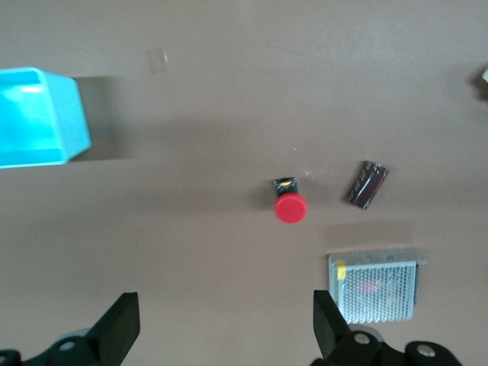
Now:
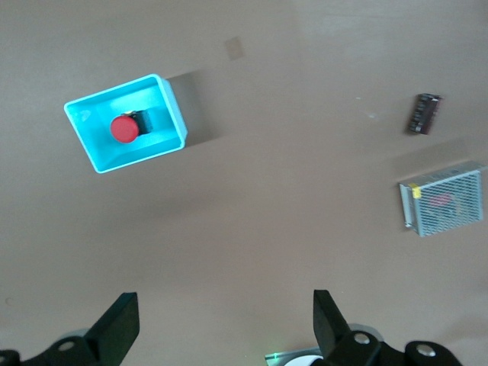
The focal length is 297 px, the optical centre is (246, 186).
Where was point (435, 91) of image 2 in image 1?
[383, 161]
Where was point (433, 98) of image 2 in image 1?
[376, 170]
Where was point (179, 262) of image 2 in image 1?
[62, 290]
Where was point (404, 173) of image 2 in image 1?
[336, 245]
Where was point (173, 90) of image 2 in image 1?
[79, 92]
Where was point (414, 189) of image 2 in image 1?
[339, 269]
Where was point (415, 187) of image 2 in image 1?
[341, 267]
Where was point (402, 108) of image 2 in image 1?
[343, 172]
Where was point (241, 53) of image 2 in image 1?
[164, 68]
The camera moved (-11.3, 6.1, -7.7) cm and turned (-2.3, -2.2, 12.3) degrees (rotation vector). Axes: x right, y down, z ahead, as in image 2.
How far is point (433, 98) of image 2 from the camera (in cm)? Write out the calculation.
In image 1: (376, 170)
Lens distortion: small
With the camera's turn undone = (376, 170) rotated by (2.3, 2.2, -12.3) degrees = (383, 128)
Parallax in x = 383 - 433 = -50 px
Pixels from centre = 383 - 246 = 137 px
Depth = (focal length × move right - pixels from centre × move ahead) / parallax = (297 × (-11.3) - 137 × (-7.7)) / (-50) = (-3356.1 - (-1054.9)) / (-50) = -2301.2 / (-50) = 46.0 cm
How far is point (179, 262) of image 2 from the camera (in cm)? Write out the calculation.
In image 1: (62, 290)
Lens distortion: small
With the camera's turn undone = (62, 290) rotated by (2.3, 2.2, -12.3) degrees = (104, 309)
Parallax in x = 104 - 179 = -75 px
Pixels from centre = 104 - 246 = -142 px
Depth = (focal length × move right - pixels from centre × move ahead) / parallax = (297 × (-11.3) - (-142) × (-7.7)) / (-75) = (-3356.1 - 1093.4) / (-75) = -4449.5 / (-75) = 59.3 cm
